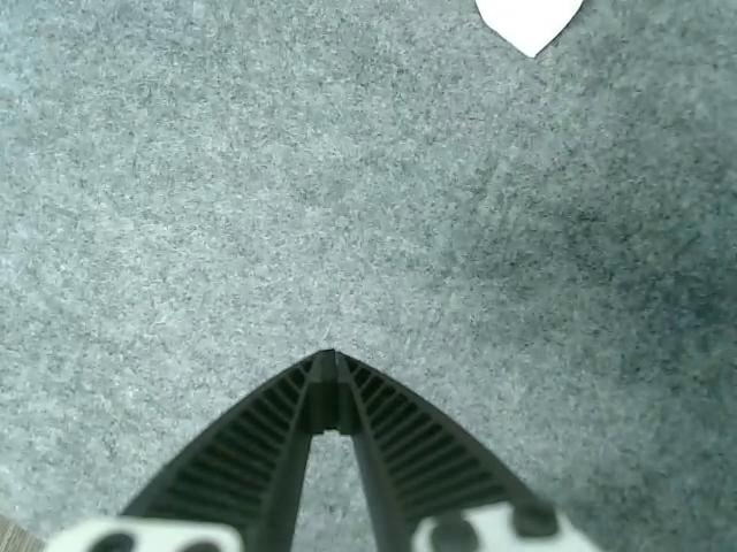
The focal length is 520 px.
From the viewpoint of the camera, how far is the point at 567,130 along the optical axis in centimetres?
20.7

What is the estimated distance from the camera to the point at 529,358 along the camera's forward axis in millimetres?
216

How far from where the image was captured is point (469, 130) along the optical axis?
211 mm

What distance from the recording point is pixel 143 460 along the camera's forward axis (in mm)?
235

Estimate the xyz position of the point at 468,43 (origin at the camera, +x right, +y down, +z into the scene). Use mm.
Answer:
(40, -93, 208)

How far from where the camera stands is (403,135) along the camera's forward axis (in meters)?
0.213

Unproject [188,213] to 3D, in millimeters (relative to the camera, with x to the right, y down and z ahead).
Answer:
(-77, -28, 224)

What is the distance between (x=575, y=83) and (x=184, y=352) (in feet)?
0.648

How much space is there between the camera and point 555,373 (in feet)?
0.708

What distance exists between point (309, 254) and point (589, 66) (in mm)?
134

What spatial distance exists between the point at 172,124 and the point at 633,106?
188 mm

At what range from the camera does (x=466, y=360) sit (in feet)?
0.716

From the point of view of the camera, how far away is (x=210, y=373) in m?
0.230

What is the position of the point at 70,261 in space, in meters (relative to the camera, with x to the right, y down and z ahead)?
(-0.130, -0.007, 0.230)

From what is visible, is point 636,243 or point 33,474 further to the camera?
point 33,474

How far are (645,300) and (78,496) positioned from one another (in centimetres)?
26.2

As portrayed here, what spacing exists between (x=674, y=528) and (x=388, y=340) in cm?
14.3

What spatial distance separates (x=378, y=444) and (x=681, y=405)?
0.177 m

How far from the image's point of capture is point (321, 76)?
0.214 meters

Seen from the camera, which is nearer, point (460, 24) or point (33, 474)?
point (460, 24)

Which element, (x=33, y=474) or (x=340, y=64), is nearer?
(x=340, y=64)
